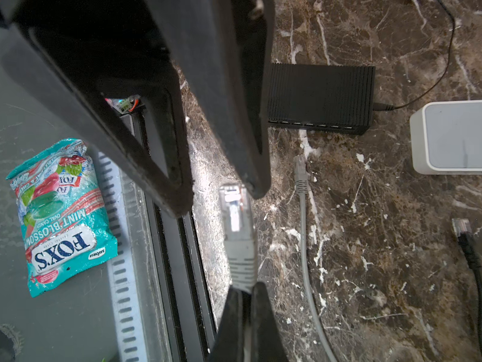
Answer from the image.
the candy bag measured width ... 115 mm
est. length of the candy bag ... 166 mm
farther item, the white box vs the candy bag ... The candy bag
